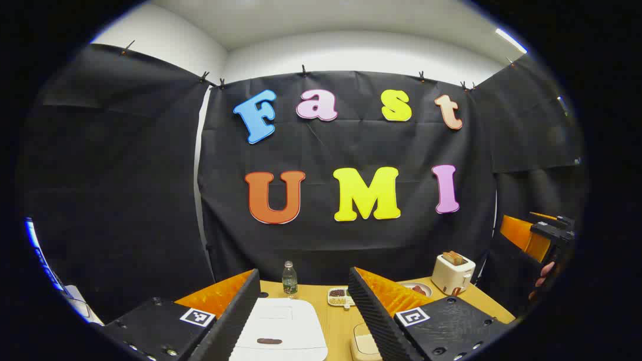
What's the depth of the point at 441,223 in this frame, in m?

About 0.819 metres from the camera.

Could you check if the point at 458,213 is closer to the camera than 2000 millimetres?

yes

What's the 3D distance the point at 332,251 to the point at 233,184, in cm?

About 64.0 centimetres.

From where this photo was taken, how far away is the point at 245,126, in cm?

95.4 centimetres.

